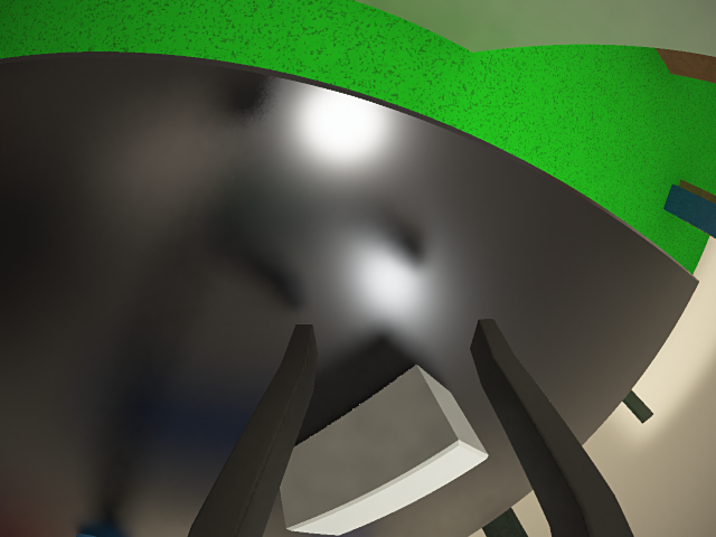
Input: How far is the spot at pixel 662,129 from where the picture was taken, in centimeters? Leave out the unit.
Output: 119.3
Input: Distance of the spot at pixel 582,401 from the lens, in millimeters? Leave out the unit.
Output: 261
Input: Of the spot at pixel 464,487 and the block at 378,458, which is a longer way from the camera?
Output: spot at pixel 464,487
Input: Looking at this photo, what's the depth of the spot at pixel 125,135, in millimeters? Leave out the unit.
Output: 70
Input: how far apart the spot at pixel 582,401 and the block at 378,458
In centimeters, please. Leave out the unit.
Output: 27.1
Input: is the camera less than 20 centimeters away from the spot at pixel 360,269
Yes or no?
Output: Yes
